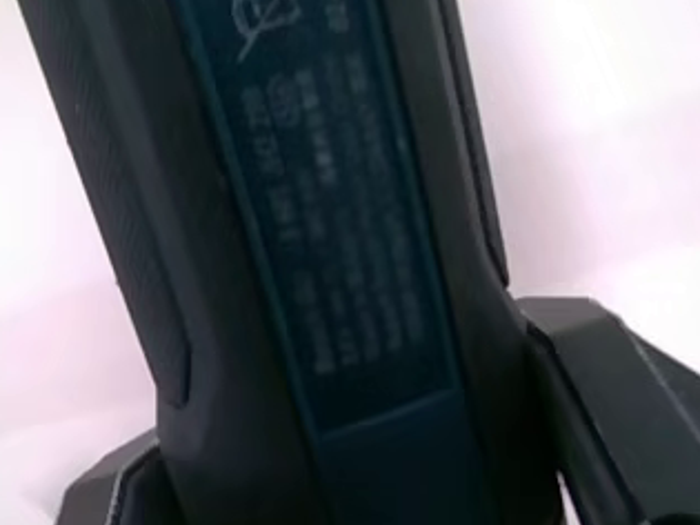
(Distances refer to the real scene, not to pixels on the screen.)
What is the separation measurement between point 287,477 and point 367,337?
0.013 meters

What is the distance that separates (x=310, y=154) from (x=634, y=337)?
0.110ft

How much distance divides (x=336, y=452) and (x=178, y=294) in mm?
17

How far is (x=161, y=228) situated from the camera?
0.209ft

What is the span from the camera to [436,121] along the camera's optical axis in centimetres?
6.6

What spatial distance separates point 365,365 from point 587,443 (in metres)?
0.018

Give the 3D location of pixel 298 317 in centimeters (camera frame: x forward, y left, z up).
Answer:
(6.4, 0.4, -0.4)

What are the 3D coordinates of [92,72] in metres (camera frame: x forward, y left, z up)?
(0.063, 0.018, 0.014)

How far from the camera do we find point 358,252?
0.064m

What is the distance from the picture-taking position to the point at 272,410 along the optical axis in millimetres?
66

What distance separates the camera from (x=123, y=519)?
0.069 metres

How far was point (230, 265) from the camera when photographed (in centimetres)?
6.3

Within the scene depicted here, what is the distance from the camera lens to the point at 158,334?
0.068 m

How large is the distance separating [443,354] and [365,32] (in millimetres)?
25

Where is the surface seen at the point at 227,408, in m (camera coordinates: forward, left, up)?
(0.067, 0.010, -0.011)

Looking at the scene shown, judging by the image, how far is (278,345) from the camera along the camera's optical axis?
6.4 cm

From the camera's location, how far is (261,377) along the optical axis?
65mm
